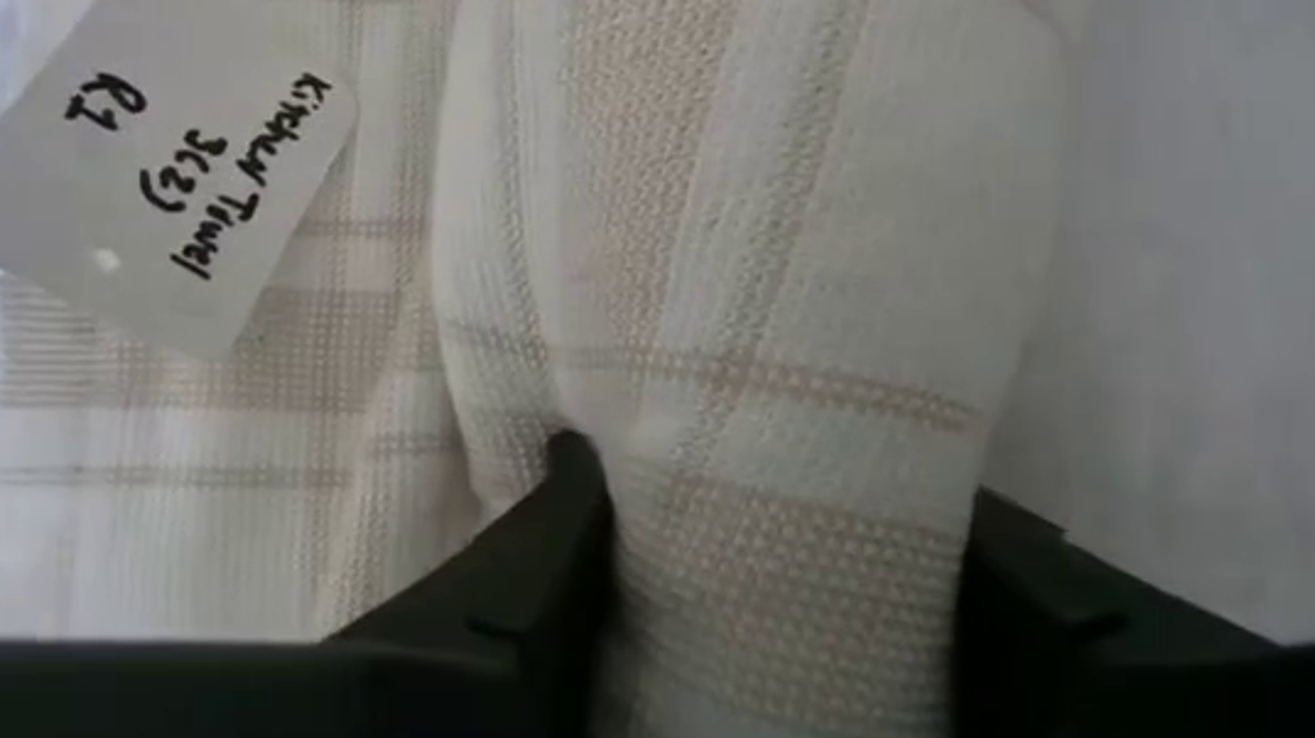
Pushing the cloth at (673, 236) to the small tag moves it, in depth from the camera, farther
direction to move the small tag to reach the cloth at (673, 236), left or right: right
